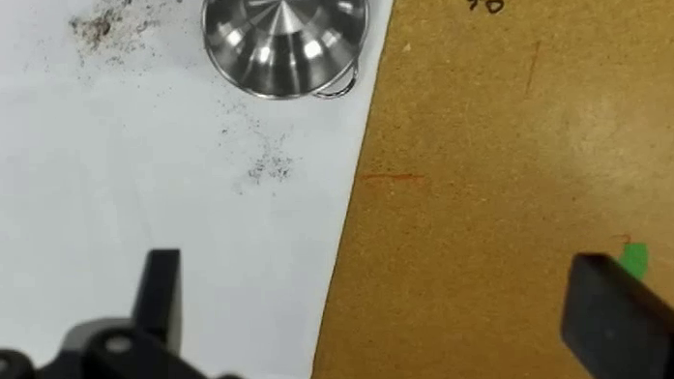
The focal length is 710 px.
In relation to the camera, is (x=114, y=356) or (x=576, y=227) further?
(x=576, y=227)

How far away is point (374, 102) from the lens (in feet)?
2.031

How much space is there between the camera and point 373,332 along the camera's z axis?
0.773m

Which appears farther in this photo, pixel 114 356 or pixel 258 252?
pixel 258 252

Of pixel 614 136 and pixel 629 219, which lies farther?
pixel 629 219

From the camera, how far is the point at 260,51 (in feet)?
1.783

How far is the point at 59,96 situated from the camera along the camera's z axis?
58.2 cm

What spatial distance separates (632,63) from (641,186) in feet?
0.432

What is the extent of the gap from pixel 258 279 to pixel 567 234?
30.4 cm

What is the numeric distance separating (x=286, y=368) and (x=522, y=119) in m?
0.371

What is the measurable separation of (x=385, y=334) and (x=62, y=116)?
16.01 inches

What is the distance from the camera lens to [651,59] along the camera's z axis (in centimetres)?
62.0

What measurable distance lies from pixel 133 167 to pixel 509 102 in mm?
334

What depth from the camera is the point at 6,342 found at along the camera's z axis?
0.728m

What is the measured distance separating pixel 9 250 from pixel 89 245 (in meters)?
0.081

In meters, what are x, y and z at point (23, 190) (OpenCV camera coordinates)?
(-0.292, 0.001, 0.630)

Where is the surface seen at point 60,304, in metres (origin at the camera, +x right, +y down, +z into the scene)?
(-0.288, 0.120, 0.709)

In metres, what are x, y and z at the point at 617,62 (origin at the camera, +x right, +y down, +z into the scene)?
(0.228, -0.105, 0.619)

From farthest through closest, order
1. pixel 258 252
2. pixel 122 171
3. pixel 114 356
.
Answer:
pixel 258 252 → pixel 122 171 → pixel 114 356

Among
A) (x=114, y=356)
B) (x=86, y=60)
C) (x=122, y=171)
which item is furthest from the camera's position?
(x=122, y=171)

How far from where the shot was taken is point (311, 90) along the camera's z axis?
55.4 centimetres

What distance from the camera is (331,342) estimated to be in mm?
777

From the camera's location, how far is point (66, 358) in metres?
0.114
